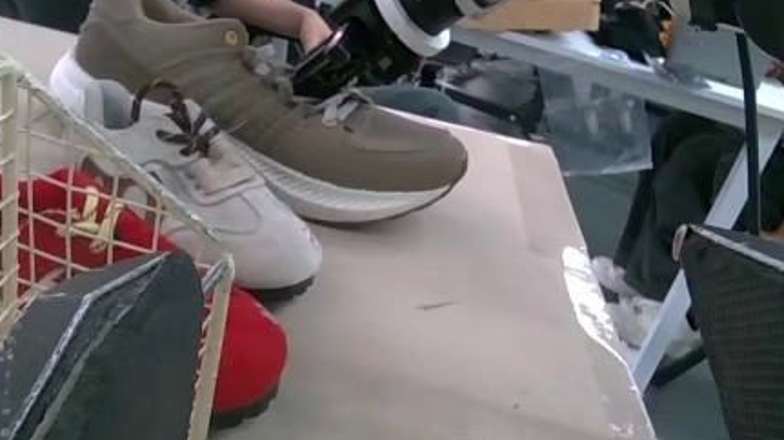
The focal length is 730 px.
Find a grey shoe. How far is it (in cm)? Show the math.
Location: (342, 160)
Edge pixels: (90, 17), (431, 205)
Size in pixels = √((431 - 90)² + (205 - 17)²) = 389 px
Real size ≈ 23.2 cm
Distance from the camera = focal length × real size / size in pixels = 730 × 23.2 / 389 = 43.5 cm
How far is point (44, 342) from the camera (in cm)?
6.6
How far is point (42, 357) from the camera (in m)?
0.064
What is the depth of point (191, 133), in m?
0.370
